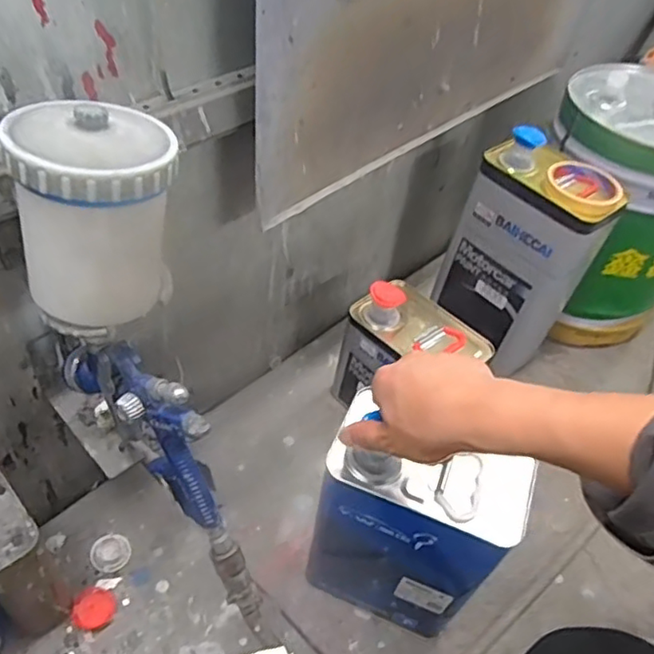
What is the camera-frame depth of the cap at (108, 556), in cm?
70.6
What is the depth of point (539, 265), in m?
0.81
